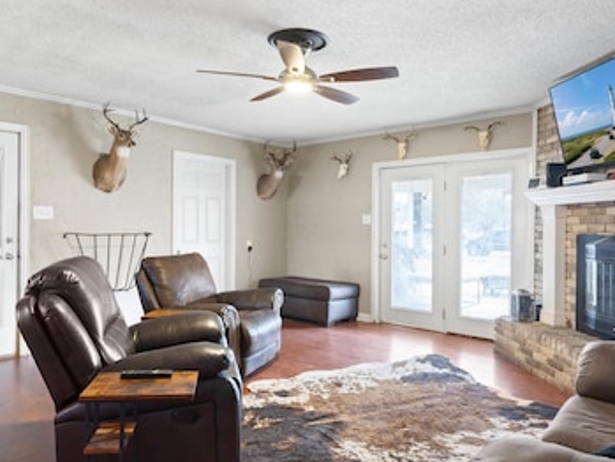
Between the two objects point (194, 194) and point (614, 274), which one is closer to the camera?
point (614, 274)

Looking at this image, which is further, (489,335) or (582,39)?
(489,335)

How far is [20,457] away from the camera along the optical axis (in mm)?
2469

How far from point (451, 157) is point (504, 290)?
1.50 metres

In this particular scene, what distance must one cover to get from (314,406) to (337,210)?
3510 millimetres

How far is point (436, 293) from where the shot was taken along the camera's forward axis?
5512mm

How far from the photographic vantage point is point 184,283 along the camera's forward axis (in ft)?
13.7

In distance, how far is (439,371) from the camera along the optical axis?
12.8ft

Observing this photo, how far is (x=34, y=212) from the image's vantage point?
438cm

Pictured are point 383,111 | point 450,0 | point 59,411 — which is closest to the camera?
point 59,411

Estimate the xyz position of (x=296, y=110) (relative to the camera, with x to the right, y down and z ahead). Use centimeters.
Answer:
(-11, -121, 486)

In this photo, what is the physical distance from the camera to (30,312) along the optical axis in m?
1.95

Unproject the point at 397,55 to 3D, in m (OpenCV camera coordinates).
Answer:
(0.62, -1.21, 3.36)

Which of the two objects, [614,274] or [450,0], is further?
[614,274]

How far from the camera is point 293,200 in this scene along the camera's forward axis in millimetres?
6826

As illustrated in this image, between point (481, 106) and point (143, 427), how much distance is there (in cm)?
410

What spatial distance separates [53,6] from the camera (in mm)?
2633

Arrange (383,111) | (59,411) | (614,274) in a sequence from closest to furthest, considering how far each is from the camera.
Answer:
(59,411) < (614,274) < (383,111)

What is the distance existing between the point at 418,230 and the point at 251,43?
3.27m

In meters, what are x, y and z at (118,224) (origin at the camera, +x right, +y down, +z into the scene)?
(-1.95, -0.07, 5.01)

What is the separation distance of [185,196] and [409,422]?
3.78m

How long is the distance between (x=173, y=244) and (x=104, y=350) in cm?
346

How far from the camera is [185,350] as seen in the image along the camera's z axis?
213cm
